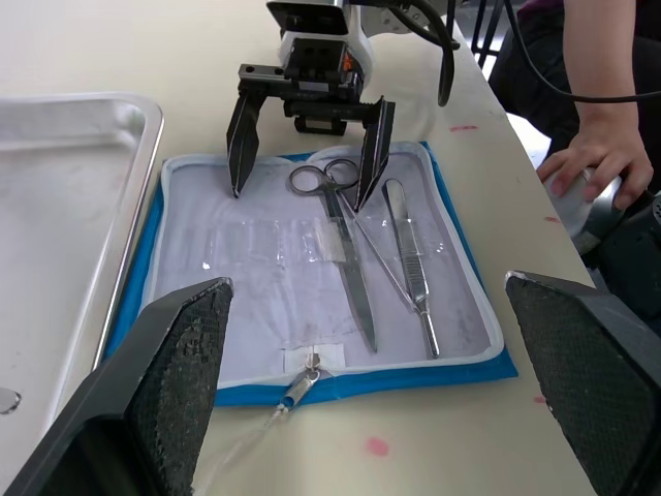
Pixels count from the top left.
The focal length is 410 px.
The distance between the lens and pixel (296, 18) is 22.8 cm.
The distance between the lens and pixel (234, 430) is 16.1 cm.
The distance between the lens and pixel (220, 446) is 15.8 cm.
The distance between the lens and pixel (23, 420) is 16.7 cm.
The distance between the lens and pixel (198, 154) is 26.1 cm.
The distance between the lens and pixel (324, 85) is 24.7 cm.
